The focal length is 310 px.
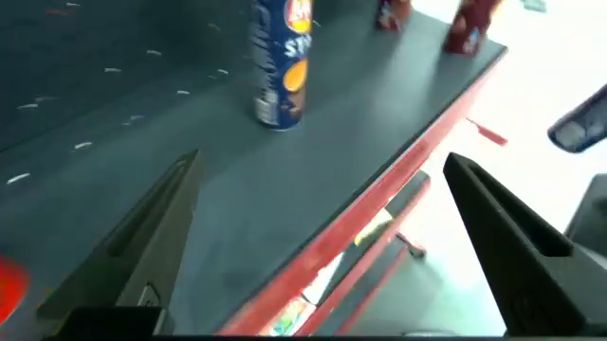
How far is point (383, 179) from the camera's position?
38.5 cm

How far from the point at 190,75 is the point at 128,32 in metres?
0.101

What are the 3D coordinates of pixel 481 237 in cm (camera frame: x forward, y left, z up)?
(10.3, -5.9, -2.0)

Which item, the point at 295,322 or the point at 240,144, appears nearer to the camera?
the point at 240,144

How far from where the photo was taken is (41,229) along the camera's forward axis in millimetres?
340

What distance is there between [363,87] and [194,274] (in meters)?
0.370

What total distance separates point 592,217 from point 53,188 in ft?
2.570

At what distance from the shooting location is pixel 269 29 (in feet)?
1.092

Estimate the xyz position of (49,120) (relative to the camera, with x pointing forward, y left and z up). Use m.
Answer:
(0.359, 0.295, 0.066)

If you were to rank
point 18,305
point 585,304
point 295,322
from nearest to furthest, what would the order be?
point 585,304, point 18,305, point 295,322

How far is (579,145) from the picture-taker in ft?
1.689

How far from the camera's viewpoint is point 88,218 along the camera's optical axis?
34.9 centimetres

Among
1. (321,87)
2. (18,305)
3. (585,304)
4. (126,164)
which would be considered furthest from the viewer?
(321,87)

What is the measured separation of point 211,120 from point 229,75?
0.102 metres

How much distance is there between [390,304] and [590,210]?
80.9 cm

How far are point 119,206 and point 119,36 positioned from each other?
0.655ft

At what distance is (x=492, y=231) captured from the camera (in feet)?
0.318

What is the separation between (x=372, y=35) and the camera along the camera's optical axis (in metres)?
0.614

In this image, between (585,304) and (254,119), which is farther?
(254,119)

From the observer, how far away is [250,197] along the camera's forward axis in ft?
1.202

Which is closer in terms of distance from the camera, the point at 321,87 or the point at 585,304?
the point at 585,304

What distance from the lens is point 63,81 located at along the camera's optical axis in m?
0.347

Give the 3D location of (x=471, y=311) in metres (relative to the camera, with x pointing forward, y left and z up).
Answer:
(1.211, -0.659, -0.525)
